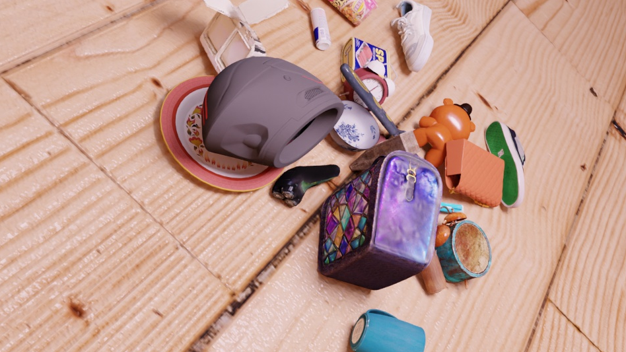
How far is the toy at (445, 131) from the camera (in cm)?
134.1
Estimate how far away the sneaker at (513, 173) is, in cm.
142.8
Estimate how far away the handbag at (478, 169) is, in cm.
131.7
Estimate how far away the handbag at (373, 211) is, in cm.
103.6
